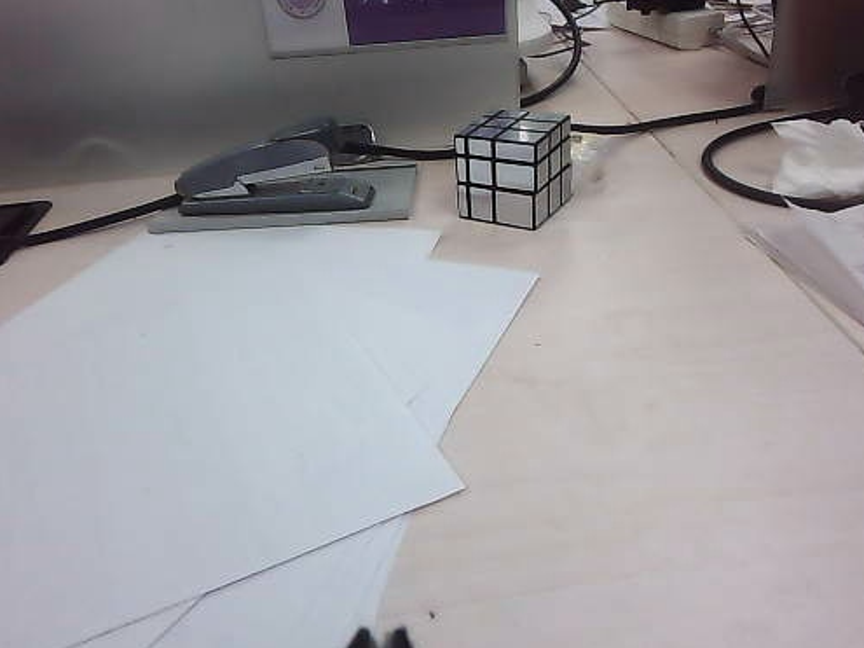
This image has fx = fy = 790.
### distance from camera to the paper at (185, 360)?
Approx. 406mm.

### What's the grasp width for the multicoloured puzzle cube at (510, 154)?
Approx. 74mm.

